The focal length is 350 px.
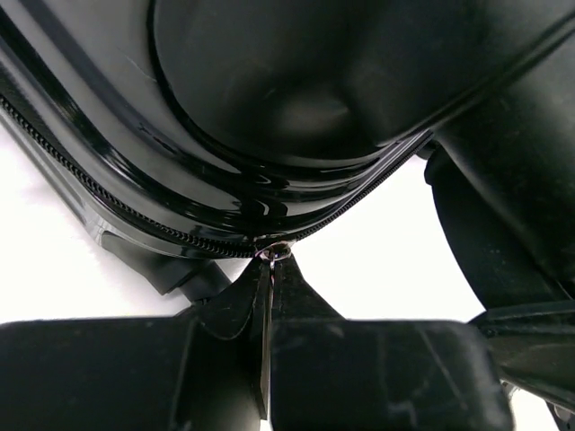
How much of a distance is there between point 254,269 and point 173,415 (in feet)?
0.289

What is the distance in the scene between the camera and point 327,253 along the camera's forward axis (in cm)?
28.3

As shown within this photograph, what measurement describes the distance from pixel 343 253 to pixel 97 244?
177 millimetres

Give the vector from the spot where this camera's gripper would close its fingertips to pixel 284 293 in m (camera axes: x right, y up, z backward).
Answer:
(0.005, -0.006, 0.050)

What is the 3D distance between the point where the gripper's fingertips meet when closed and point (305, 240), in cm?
13.0

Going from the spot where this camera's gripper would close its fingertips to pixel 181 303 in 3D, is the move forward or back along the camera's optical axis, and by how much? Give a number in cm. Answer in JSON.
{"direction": "forward", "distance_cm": 7.1}

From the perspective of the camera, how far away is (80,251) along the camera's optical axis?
0.669 feet

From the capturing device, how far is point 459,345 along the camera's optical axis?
35mm

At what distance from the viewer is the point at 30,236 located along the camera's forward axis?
195 millimetres

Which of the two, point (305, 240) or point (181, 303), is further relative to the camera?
point (305, 240)

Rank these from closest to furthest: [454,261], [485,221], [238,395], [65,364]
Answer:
[65,364], [238,395], [485,221], [454,261]

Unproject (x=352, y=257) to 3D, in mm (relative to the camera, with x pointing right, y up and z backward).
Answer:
(54, -36, -294)

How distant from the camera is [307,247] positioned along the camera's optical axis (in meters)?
0.276

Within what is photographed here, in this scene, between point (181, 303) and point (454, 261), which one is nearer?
point (181, 303)

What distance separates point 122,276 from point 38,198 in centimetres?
6.3

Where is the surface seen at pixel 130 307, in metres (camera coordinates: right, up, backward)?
(-0.090, -0.055, -0.207)

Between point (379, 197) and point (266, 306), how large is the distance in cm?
25.9

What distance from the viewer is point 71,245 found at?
0.665ft

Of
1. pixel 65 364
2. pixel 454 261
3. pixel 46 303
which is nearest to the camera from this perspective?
pixel 65 364

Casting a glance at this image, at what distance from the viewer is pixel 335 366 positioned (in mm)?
34

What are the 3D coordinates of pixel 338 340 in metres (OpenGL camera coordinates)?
(0.005, -0.013, -0.035)

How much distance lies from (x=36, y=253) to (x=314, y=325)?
0.209 m

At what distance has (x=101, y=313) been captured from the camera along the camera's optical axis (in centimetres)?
19.9

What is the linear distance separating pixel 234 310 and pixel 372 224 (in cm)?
24.6

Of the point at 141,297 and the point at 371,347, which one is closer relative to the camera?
the point at 371,347

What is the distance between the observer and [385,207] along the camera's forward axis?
1.089 ft

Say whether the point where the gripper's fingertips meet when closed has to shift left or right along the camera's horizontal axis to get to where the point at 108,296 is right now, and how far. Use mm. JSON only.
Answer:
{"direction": "left", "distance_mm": 95}
